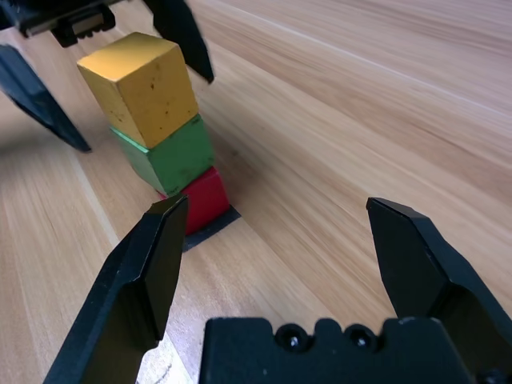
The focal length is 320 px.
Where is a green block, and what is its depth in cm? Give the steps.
Pixel: (182, 158)
Edge pixels: (130, 162), (212, 150)
Apparent size = sqrt((212 - 130)^2 + (162 - 150)^2) = 83 px
Actual size: about 5.1 cm
Depth = focal length * actual size / apparent size = 320 * 5.1 / 83 = 19.7 cm
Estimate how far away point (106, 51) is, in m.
0.157
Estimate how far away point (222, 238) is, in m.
0.211
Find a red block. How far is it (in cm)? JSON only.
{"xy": [209, 203], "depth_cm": 20.8}
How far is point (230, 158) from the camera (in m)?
0.261
